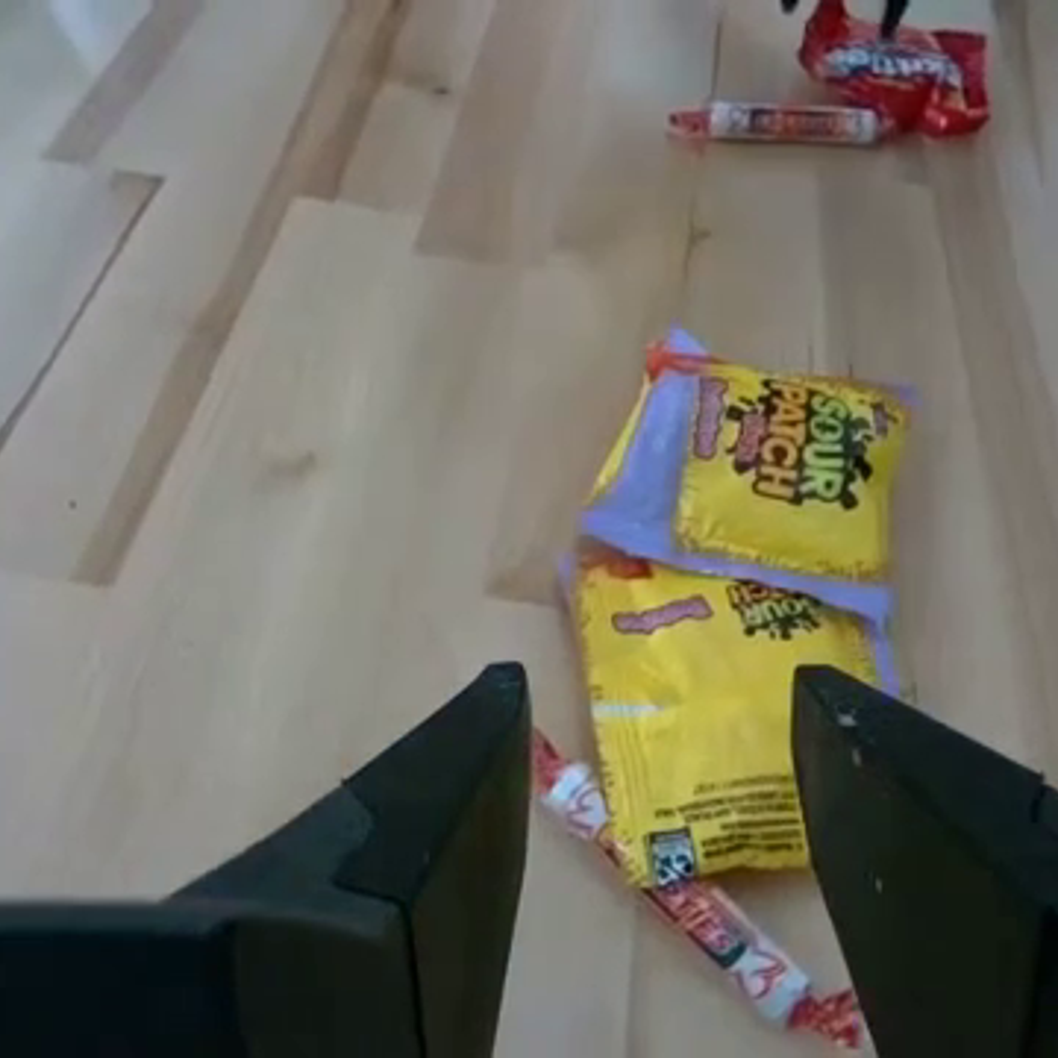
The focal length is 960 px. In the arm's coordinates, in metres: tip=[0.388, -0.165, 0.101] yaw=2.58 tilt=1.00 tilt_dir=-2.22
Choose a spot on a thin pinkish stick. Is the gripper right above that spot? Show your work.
Thin pinkish stick: at (712, 927)
Spot straight below the gripper: (561, 939)
Error right in the image ≈ 0.029 m
Error up in the image ≈ 0.002 m
Image right, in the arm's axes = (cos(yaw), sin(yaw)) = (cos(2.58), sin(2.58)) = (-0.846, 0.533)
Image up, in the arm's axes = (-sin(yaw), cos(yaw)) = (-0.533, -0.846)
Move = error right · image right + error up · image up = 0.029 · (-0.846, 0.533) + 0.002 · (-0.533, -0.846) = (-0.026, 0.014) m
New position = tip + move = (0.388, -0.165) + (-0.026, 0.014) = (0.362, -0.151) m
Length of the move = √((-0.026)² + 0.014²) = 0.030 m
Lined up (within 0.02 m)? 0.030 ≥ 0.02, so no
